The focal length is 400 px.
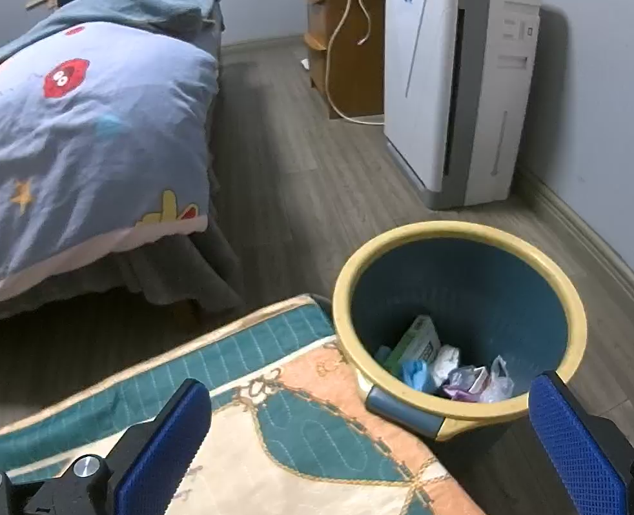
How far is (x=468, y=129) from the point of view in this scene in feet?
2.634

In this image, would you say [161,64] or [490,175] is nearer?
[161,64]

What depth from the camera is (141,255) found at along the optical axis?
546 mm

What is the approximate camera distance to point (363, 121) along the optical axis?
139.6 cm

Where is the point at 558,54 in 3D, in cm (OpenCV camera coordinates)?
(52.2, -46.8, 68.7)

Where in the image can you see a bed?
[22, 153]

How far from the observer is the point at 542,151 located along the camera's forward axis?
2.769 ft

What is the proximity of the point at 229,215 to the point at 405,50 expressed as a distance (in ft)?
1.968

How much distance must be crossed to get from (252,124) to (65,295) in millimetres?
1060

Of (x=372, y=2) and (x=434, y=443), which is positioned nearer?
(x=434, y=443)

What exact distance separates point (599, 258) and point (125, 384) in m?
0.878

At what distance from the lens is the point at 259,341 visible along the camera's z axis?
15.50 inches

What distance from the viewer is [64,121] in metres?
0.410

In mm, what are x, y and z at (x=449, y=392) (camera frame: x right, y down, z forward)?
(164, 171, 464)

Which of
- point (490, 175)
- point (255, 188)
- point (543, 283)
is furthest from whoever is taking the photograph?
point (255, 188)

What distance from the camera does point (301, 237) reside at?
2.959 ft

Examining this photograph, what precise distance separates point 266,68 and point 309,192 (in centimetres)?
148.7

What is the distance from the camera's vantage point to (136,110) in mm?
413
